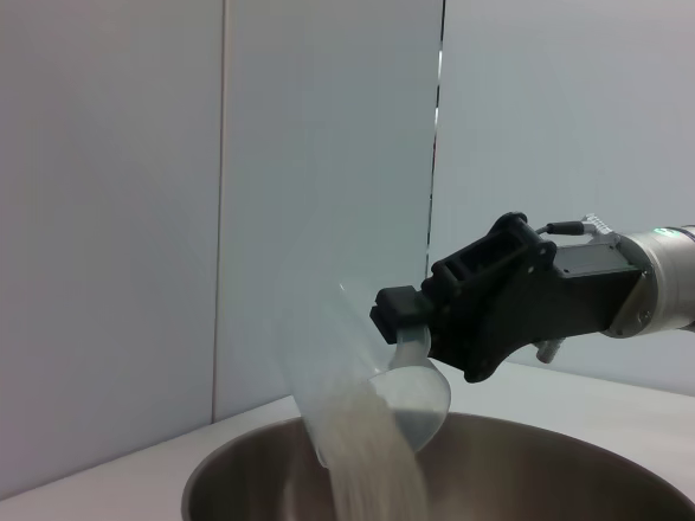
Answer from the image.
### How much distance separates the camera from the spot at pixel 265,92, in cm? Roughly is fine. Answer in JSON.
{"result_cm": 65}

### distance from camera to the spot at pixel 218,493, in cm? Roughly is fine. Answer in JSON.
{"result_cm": 32}

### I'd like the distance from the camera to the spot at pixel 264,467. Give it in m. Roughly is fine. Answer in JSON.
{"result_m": 0.36}

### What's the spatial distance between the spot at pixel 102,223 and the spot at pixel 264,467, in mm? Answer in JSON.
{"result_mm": 242}

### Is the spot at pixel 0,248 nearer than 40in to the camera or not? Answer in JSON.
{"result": true}

